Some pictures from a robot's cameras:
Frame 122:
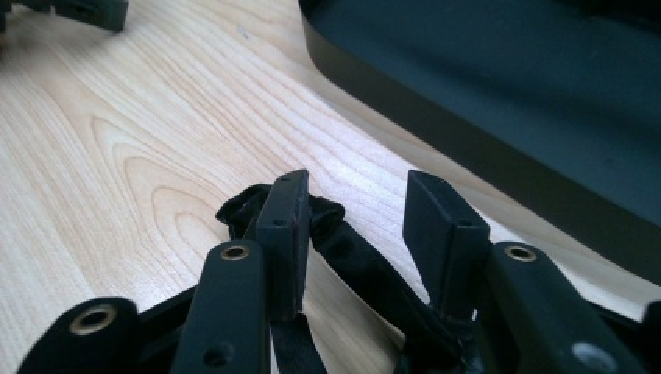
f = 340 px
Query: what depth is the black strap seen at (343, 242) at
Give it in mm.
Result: 116 mm
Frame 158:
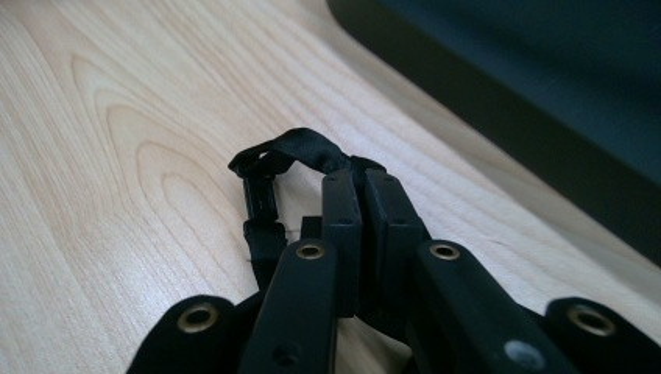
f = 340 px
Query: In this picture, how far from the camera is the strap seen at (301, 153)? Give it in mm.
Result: 109 mm
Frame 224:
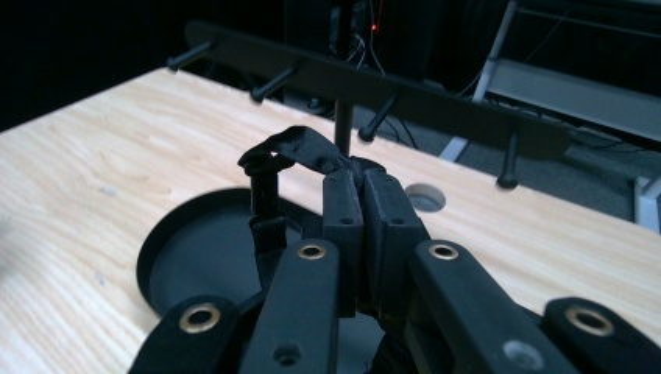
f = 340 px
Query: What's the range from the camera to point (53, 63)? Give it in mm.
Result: 1014 mm
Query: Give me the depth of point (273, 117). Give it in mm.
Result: 523 mm
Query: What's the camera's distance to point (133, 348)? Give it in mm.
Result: 262 mm
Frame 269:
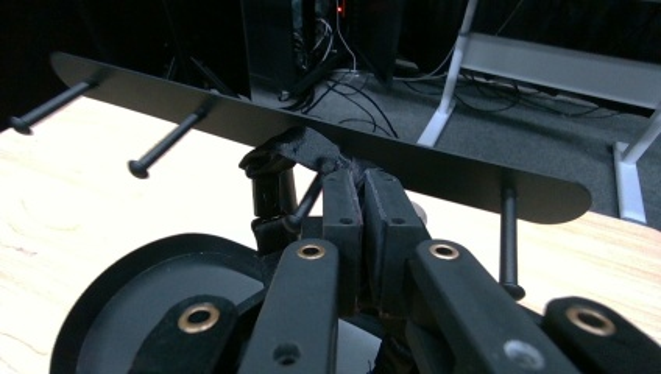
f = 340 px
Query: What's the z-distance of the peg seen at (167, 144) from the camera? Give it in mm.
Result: 137 mm
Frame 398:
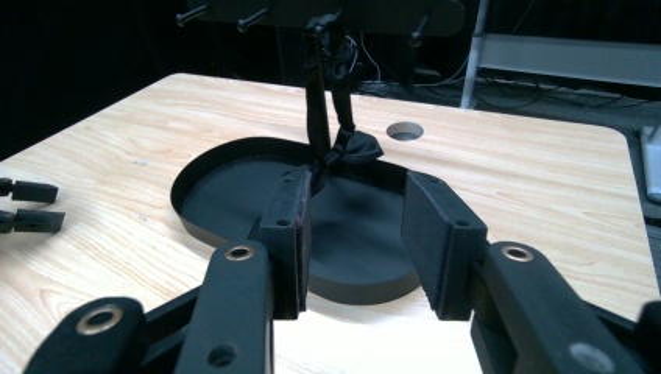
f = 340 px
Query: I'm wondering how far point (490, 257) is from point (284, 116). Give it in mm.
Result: 491 mm
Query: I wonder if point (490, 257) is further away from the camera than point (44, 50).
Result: No
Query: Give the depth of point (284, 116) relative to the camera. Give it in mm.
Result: 531 mm
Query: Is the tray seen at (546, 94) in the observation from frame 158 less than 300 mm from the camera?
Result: Yes
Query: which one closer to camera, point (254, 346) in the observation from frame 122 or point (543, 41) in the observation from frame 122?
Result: Point (254, 346) in the observation from frame 122
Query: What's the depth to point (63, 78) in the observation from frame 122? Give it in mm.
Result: 223 mm
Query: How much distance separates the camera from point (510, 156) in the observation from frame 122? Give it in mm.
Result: 132 mm
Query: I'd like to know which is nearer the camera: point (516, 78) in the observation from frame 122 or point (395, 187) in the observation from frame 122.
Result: Point (395, 187) in the observation from frame 122
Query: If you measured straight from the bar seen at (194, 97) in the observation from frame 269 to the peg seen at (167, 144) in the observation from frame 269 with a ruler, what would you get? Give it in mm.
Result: 26 mm
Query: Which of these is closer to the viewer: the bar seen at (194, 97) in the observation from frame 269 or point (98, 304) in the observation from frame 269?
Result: The bar seen at (194, 97) in the observation from frame 269
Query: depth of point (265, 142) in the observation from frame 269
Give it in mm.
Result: 144 mm
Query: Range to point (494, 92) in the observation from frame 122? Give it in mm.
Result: 178 mm
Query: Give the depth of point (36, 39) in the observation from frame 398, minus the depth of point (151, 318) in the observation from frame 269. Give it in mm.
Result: 737 mm
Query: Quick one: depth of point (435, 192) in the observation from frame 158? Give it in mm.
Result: 131 mm
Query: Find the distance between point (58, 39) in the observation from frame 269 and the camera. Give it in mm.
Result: 1036 mm
